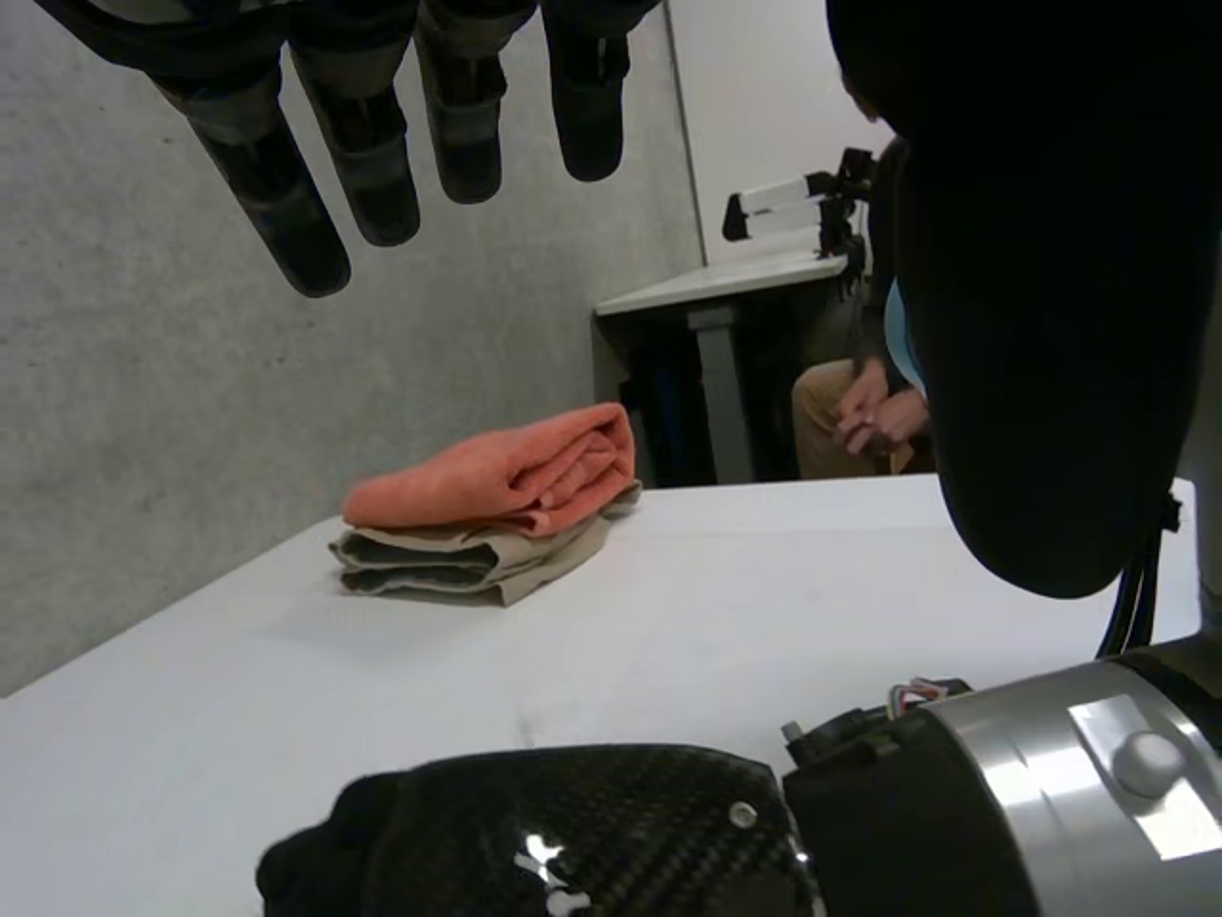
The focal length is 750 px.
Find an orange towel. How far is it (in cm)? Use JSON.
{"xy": [537, 478], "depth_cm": 60.5}
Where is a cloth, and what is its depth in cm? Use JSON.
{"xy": [485, 564], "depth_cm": 59.9}
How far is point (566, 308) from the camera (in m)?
1.71
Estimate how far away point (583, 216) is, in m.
1.83
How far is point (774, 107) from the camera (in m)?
2.55
